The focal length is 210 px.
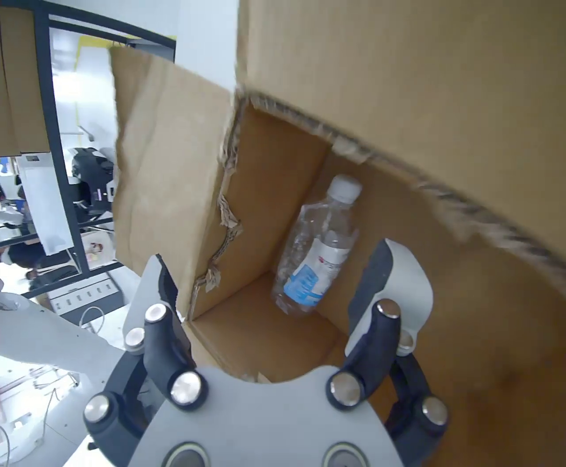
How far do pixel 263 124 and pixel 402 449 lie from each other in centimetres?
15.3

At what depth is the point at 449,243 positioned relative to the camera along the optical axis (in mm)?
197

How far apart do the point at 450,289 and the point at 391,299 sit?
7.54 inches

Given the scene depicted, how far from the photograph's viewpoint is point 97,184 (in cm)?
180.0

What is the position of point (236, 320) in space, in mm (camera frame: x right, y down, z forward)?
(-45, 106, 260)

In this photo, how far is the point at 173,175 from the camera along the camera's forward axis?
0.527ft

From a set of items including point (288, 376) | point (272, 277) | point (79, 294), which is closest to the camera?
point (288, 376)

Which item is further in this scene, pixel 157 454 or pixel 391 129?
pixel 391 129

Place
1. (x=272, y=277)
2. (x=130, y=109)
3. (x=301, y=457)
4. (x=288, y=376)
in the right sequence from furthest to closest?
(x=272, y=277)
(x=288, y=376)
(x=130, y=109)
(x=301, y=457)

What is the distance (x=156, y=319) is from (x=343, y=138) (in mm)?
97

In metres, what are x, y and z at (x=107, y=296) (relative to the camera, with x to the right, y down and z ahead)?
(-2.346, 0.884, 2.956)

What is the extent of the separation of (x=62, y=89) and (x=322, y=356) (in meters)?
3.221

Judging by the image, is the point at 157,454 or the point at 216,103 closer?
the point at 157,454

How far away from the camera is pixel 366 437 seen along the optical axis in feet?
0.159

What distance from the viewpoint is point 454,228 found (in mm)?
191

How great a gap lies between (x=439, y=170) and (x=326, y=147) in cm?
17.4

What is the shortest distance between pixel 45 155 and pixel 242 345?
0.714 metres

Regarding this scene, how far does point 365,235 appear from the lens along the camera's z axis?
24.5 cm

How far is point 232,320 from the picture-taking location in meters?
0.258

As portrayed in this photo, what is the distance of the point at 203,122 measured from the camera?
128 mm

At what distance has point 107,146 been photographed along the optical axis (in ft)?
6.164

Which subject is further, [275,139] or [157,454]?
[275,139]

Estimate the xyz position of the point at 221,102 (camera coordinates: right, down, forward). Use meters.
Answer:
(-0.029, -0.073, 0.115)
